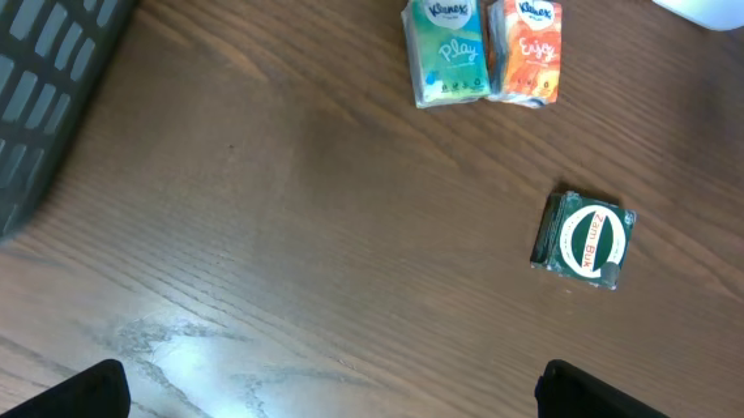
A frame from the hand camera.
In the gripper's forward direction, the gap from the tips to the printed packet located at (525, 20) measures 26.9 cm.
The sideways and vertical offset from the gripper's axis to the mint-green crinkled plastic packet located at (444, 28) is 8.2 cm right and 7.3 cm up.
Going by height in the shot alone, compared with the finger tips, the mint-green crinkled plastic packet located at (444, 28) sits higher.
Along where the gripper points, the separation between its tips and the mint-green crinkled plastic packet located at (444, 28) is 26.3 cm.
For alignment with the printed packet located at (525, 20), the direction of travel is right.
